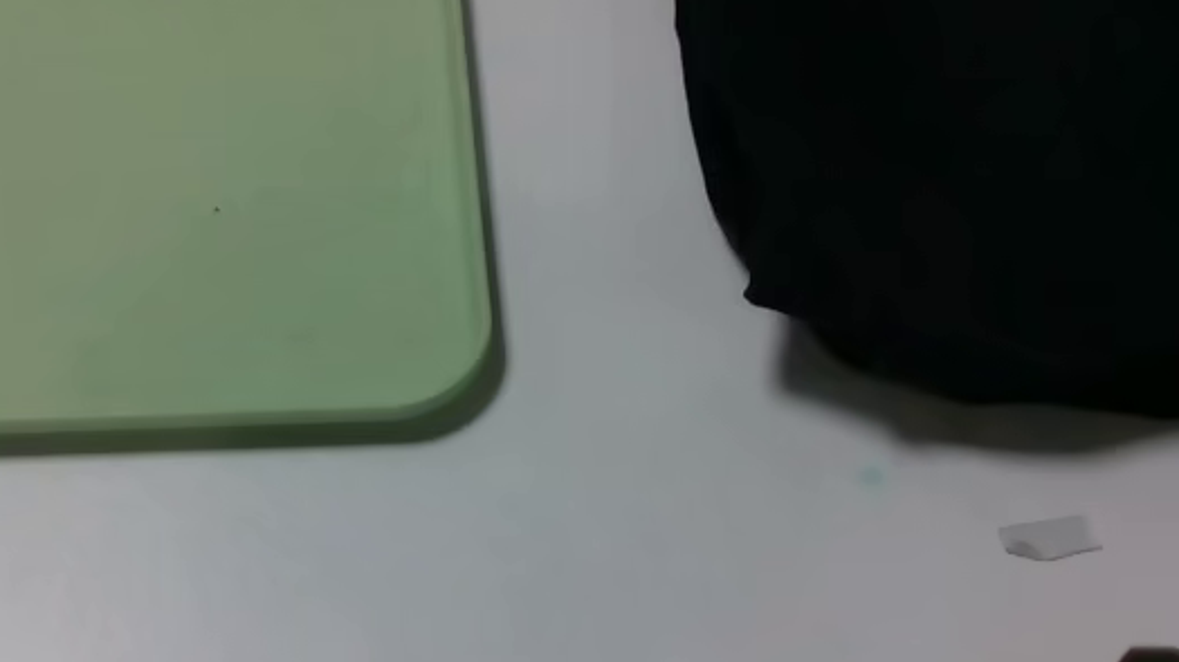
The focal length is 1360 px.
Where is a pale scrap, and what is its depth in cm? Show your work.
Location: (1047, 541)
Opposite edges: (1003, 547), (1090, 533)
Span in pixels = √((1090 - 1003)² + (547 - 533)²) = 88 px
Actual span ≈ 2.7 cm
Depth = focal length · actual span / span in pixels = 1360 · 2.7 / 88 = 41.7 cm
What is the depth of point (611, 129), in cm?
48.4
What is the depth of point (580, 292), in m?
0.447
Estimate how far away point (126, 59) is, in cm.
48.4
